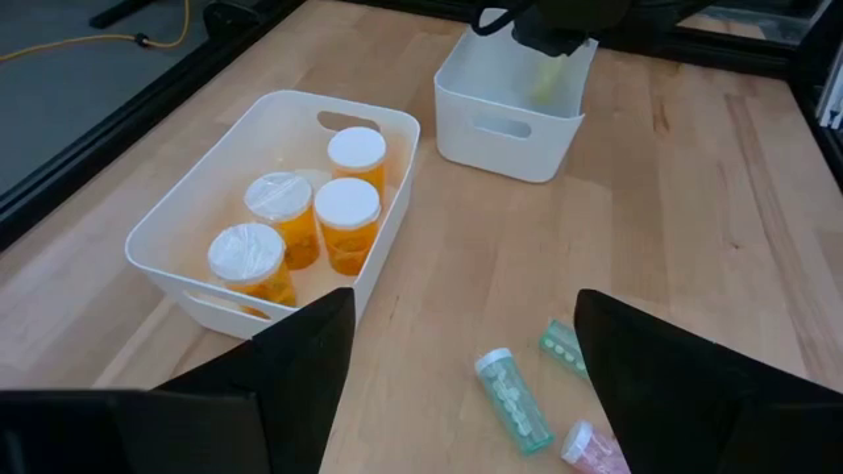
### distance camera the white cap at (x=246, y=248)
about 26.3 cm

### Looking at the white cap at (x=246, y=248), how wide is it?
about 4.5 cm

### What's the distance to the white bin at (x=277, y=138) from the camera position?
about 37.3 cm

